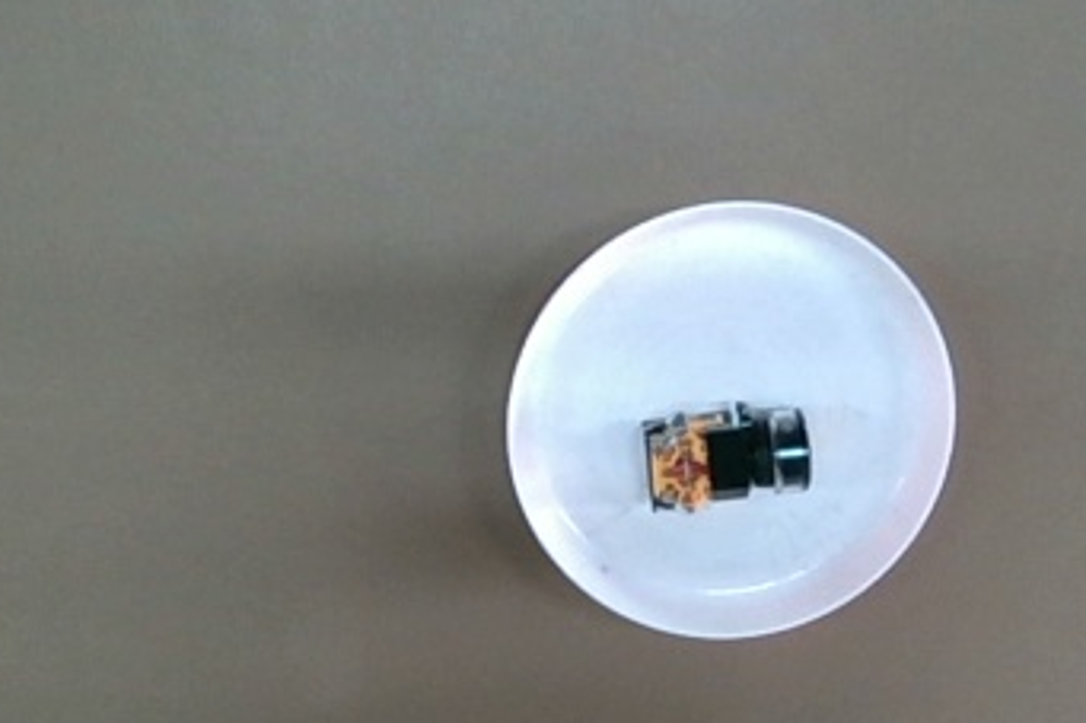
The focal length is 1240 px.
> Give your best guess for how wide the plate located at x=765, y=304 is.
Approx. 18.6 cm
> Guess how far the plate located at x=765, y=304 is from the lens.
Approx. 51.1 cm
